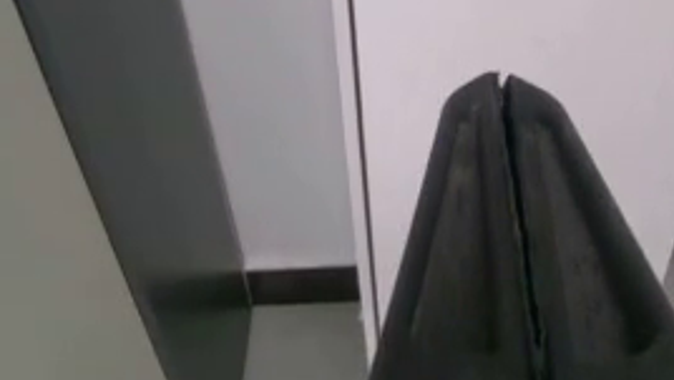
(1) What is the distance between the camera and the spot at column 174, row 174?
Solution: about 80.4 cm
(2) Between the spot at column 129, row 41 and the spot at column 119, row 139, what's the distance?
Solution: about 8.1 cm
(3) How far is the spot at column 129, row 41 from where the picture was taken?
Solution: about 67.6 cm
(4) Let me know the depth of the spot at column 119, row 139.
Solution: about 65.8 cm
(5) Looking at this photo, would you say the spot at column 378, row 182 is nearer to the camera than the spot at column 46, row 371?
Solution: yes
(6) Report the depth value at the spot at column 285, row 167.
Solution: about 100.5 cm
